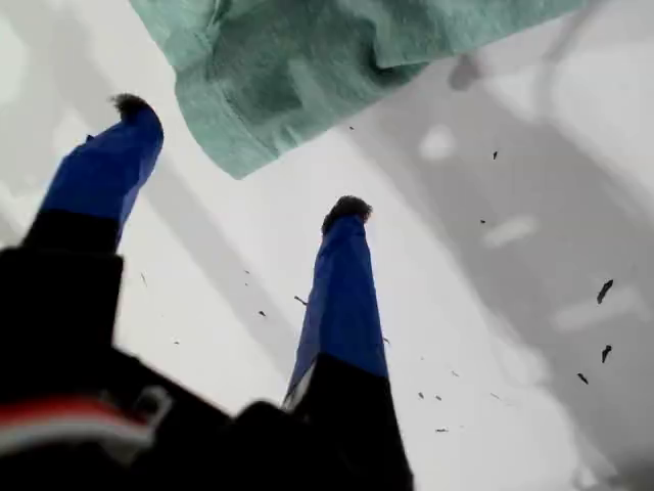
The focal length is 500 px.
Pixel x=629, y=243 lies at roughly 5.9 inches from the camera.
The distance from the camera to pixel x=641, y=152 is 5.3 inches.
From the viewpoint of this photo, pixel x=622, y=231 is 5.8 inches away.
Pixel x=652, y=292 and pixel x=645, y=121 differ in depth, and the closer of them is pixel x=645, y=121.
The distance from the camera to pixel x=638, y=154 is 5.3 inches.
